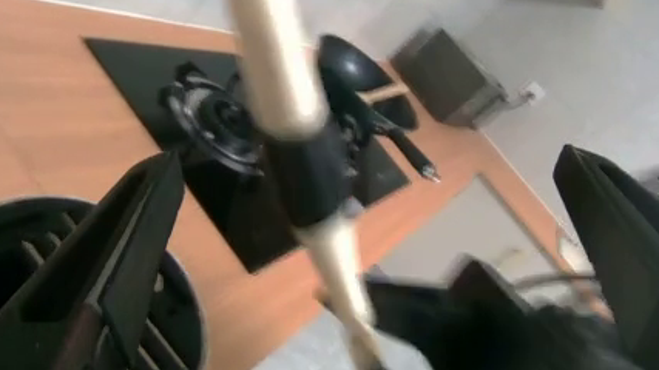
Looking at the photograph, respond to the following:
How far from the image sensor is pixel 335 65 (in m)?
0.892

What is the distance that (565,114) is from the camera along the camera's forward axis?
6.205 feet

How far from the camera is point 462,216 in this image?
1.641 metres

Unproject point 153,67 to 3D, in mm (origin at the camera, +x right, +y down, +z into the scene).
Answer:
(-257, -174, 743)

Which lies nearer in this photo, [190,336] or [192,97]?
[190,336]

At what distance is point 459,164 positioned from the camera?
154.3cm

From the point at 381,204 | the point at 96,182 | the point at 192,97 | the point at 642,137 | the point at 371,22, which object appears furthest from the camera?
the point at 642,137

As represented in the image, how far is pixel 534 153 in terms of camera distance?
1948mm

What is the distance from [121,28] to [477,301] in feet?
2.323

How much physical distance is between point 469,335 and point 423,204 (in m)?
0.964

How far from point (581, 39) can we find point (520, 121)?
36.1 cm

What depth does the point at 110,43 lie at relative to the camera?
2.289ft

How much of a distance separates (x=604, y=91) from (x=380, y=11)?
987 mm

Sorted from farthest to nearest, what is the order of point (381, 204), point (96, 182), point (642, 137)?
point (642, 137) > point (381, 204) > point (96, 182)

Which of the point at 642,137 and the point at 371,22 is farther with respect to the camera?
the point at 642,137

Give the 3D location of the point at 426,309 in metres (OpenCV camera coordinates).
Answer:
(0.041, 0.052, 0.209)

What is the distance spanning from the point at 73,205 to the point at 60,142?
12.96 inches

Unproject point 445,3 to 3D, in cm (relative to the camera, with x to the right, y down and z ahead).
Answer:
(38.0, -59.2, 163.4)

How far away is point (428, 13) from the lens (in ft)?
5.289

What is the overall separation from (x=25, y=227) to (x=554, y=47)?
1996 mm

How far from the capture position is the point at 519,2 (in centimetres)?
192.4

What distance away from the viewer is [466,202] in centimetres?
165.7

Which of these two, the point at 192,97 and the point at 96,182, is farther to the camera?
the point at 192,97
